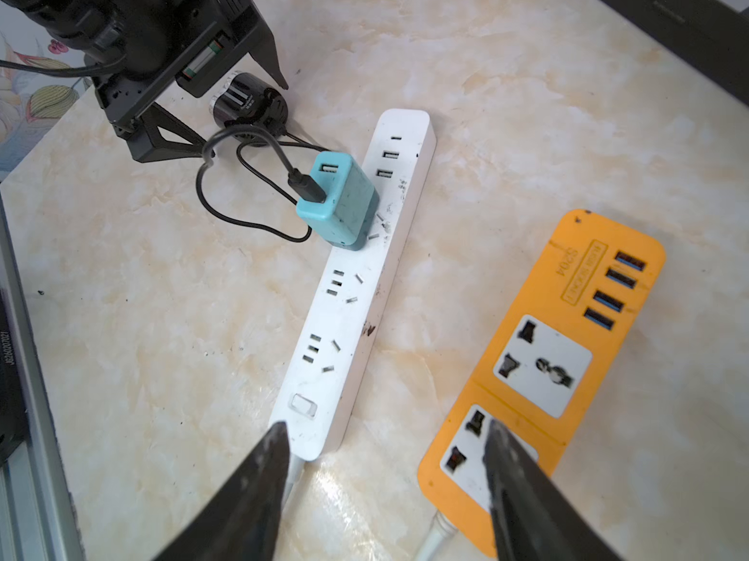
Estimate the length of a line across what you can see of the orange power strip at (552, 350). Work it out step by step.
True span: about 15.8 cm
Edge pixels: (453, 524), (624, 226)
Span in the image = sqrt((624 - 453)^2 + (524 - 226)^2) = 344 px
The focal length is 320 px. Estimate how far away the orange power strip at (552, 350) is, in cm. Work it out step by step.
Depth = focal length * true span / span in the image = 320 * 15.8 / 344 = 14.7 cm
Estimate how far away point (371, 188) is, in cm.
20.3
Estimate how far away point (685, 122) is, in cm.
19.8
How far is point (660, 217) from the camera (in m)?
0.187
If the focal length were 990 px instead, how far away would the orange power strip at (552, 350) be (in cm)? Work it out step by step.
Depth = focal length * true span / span in the image = 990 * 15.8 / 344 = 45.5 cm
